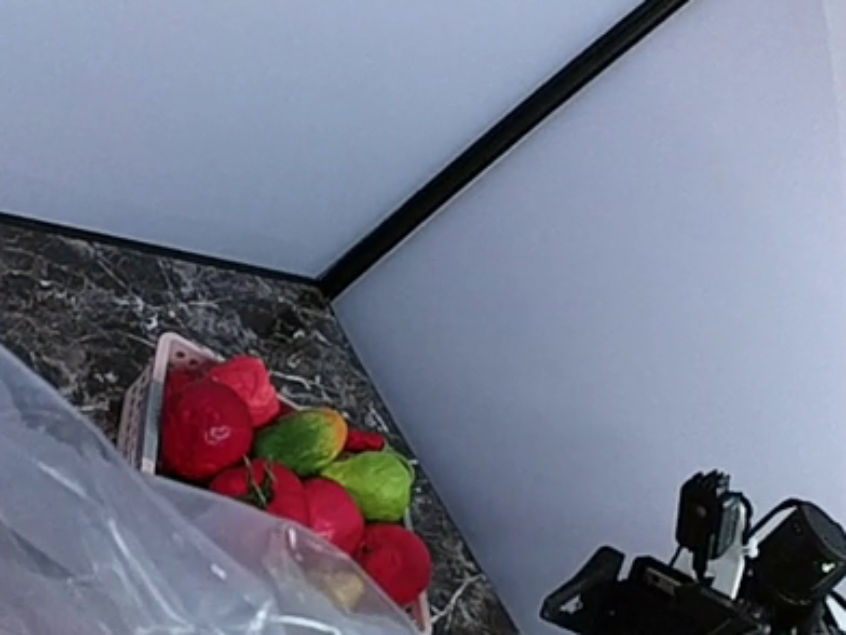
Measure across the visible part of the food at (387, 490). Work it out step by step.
Real size ≈ 6.8 cm
Endpoints: (352, 457), (407, 509)
Size in pixels = √((407 - 352)² + (509 - 457)²) = 76 px
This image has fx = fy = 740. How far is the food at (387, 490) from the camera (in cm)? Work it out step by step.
Distance = focal length · real size / size in pixels = 740 · 6.8 / 76 = 66.2 cm
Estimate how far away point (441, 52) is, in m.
0.834
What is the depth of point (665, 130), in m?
0.948
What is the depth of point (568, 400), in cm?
96.8
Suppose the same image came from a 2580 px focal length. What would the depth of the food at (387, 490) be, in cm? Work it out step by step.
Distance = focal length · real size / size in pixels = 2580 · 6.8 / 76 = 230.8 cm
